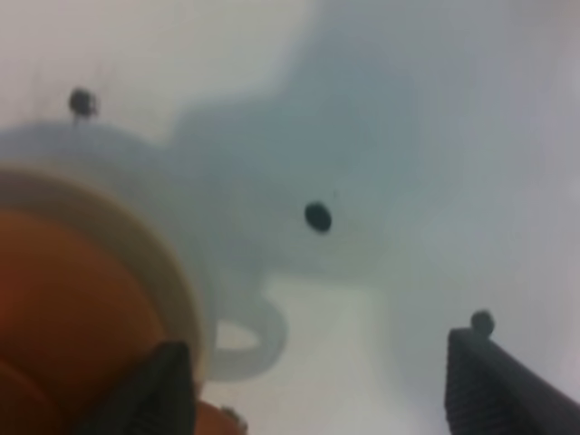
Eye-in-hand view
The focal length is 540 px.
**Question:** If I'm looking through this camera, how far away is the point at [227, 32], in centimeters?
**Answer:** 16.6cm

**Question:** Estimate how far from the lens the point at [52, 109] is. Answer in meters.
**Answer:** 0.157m

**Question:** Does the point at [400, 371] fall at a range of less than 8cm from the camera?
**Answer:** no

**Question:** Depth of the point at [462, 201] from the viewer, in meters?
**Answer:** 0.192m

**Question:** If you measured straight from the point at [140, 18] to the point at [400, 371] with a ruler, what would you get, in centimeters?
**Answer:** 14.3cm

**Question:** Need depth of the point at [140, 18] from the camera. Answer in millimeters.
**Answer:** 160mm

